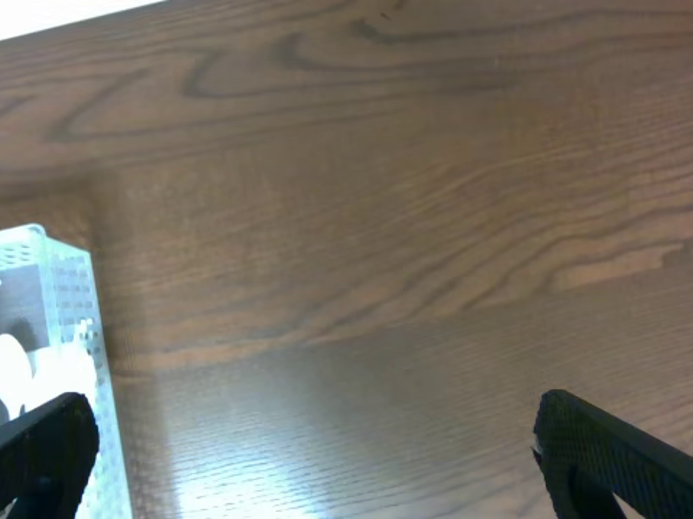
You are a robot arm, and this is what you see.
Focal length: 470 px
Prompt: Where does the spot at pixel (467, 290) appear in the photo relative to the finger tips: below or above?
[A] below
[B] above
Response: B

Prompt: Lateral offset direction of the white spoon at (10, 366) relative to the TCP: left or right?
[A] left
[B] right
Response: A

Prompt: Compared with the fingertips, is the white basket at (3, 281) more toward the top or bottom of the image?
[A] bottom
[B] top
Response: B

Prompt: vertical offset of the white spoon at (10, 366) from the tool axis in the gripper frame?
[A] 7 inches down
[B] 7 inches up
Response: A

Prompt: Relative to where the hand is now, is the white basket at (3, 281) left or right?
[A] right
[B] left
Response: B

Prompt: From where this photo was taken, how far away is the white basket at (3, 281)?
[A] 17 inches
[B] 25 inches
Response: A

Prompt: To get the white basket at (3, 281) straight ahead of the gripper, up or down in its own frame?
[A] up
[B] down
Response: B

